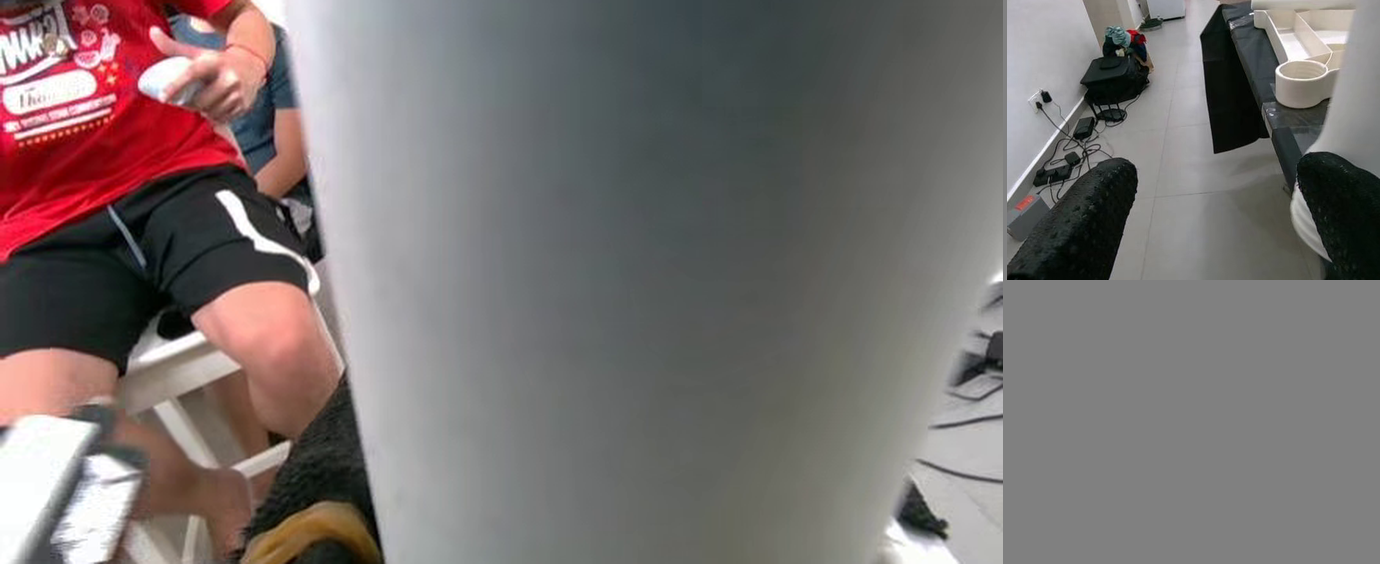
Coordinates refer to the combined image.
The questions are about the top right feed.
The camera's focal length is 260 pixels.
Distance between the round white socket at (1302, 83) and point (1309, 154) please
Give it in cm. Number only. 27.2
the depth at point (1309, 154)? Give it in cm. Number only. 9.6
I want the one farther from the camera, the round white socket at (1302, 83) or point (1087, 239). round white socket at (1302, 83)
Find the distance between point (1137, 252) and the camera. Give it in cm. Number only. 93.3
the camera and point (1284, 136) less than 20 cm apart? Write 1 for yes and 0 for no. 0
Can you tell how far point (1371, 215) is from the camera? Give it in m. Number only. 0.065
